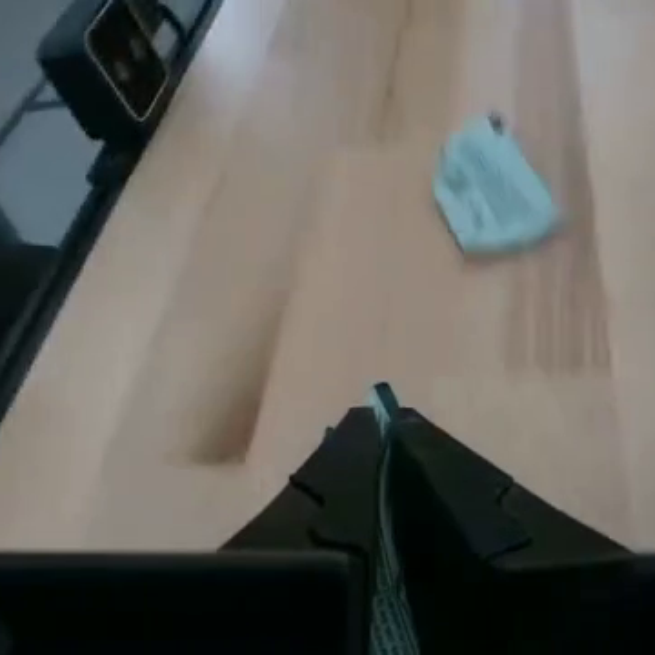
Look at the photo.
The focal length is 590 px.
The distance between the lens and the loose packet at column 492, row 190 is 8in.
